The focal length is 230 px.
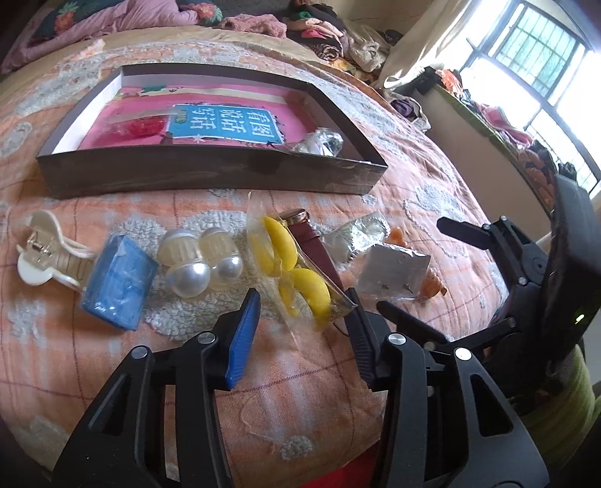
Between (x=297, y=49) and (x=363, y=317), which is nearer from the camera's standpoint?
(x=363, y=317)

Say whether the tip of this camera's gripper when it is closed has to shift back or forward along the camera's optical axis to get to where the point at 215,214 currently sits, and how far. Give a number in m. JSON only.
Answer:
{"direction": "forward", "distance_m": 0.023}

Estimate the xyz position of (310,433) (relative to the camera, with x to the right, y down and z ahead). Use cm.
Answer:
(0.6, 11.3, 9.9)

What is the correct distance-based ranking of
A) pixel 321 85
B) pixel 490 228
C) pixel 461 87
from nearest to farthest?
pixel 490 228 < pixel 321 85 < pixel 461 87

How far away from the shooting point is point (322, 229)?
190 mm

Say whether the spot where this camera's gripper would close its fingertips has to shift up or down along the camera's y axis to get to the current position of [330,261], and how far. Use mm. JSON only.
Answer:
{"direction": "up", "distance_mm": 22}

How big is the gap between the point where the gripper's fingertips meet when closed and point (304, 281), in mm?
23

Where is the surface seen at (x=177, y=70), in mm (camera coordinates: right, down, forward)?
(-172, -237, 226)

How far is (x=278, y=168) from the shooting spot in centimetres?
16.7

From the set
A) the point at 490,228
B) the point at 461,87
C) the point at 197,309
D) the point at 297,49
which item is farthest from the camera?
the point at 461,87

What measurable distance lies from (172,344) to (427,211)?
30.9 centimetres

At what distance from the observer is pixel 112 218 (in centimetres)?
11.3

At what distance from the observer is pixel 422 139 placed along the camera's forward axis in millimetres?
474

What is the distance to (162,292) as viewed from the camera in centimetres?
11.3

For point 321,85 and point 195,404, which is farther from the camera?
point 321,85

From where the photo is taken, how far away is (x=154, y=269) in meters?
0.11

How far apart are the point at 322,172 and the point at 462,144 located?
68.69 inches

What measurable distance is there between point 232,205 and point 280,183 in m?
0.04

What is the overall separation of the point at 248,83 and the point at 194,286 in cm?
31.5

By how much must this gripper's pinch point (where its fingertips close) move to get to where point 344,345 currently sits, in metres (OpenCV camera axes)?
(0.029, 0.034, 0.006)

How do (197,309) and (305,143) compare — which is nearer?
(197,309)

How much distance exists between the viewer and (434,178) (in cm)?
36.9

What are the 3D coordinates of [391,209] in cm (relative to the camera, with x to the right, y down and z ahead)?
(10.1, -3.3, 24.1)

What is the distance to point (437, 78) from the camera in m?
1.31

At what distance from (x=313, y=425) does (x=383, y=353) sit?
0.08 metres

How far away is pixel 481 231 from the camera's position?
153 mm

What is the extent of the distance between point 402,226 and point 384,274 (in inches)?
3.54
